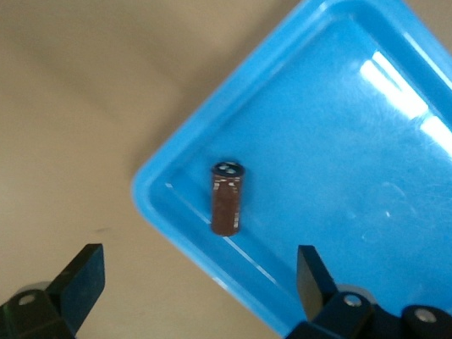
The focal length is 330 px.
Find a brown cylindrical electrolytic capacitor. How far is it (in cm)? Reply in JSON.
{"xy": [228, 197], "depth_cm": 27.7}
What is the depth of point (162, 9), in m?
0.260
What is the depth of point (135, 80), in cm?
28.5
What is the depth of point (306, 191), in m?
0.290
